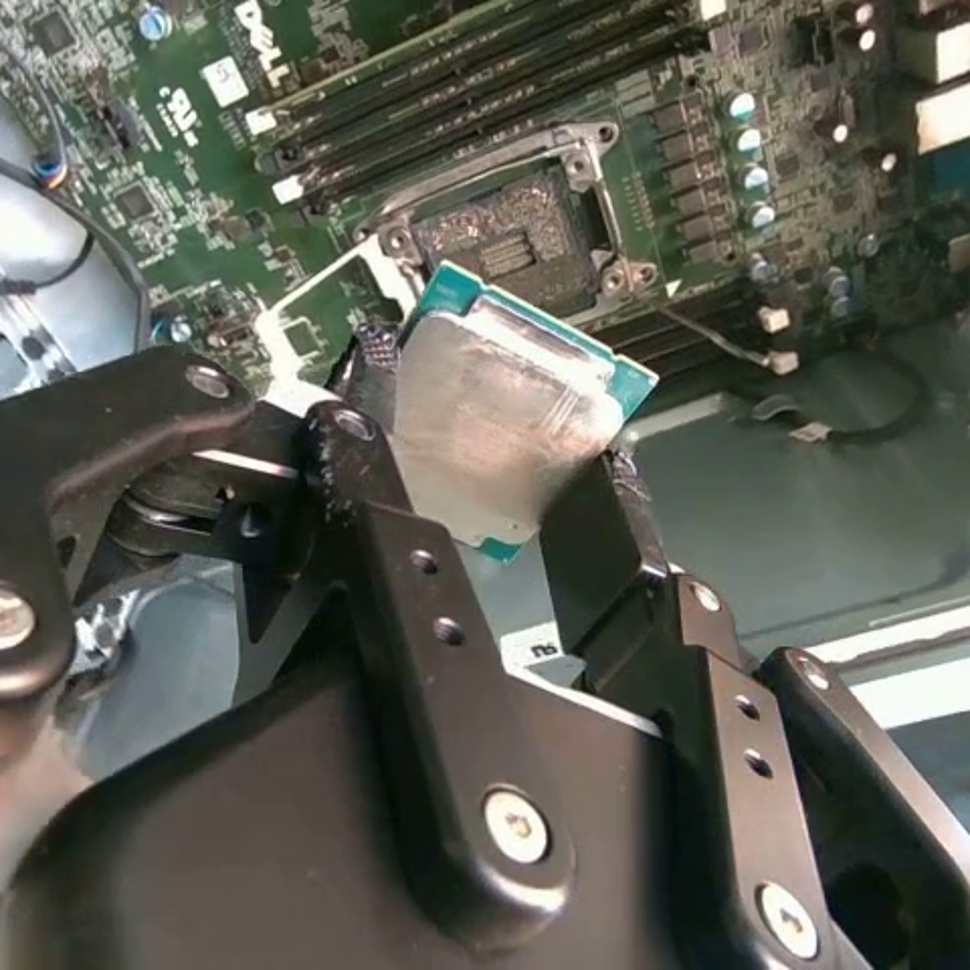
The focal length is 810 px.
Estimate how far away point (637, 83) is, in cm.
27.2
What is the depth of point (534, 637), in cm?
27.8
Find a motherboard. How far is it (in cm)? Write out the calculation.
Location: (623, 160)
Edges: (71, 192), (958, 192)
Size in the image = 958 - 71 = 887 px
True size: about 32.4 cm
Depth = focal length * true size / size in the image = 810 * 32.4 / 887 = 29.6 cm
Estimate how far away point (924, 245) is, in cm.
29.9
